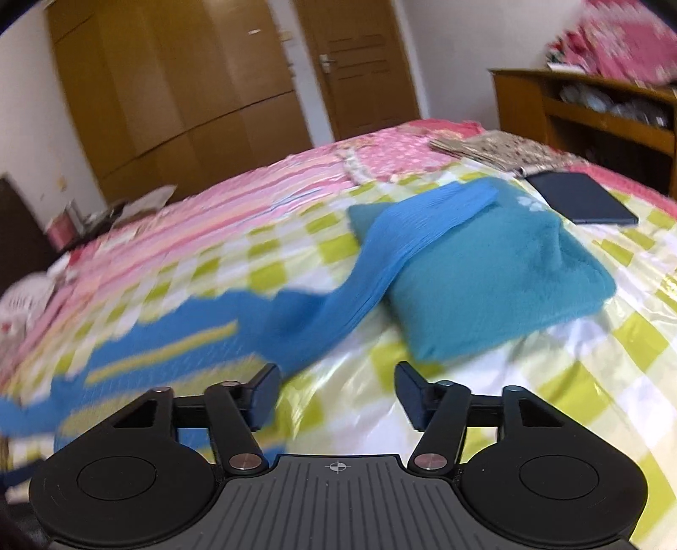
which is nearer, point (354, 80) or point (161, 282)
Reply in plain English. Measured from the camera, the closer of point (354, 80) and point (161, 282) is point (161, 282).
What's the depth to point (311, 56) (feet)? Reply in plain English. From the viewpoint of this photo, point (311, 56) is 7.0 feet away.
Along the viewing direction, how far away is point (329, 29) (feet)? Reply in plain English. Point (329, 29) has a depth from the camera of 6.6 feet.
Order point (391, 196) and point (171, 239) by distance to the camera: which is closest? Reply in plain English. Out of point (391, 196) and point (171, 239), closest to the camera is point (391, 196).
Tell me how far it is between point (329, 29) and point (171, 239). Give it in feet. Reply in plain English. The straight-line distance between point (329, 29) and point (171, 239) is 8.2 feet.
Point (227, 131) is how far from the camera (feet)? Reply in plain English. Point (227, 131) has a depth from the camera of 6.2 feet.
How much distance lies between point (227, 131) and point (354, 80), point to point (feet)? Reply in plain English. Measured point to point, point (227, 131) and point (354, 80) are 4.1 feet apart.
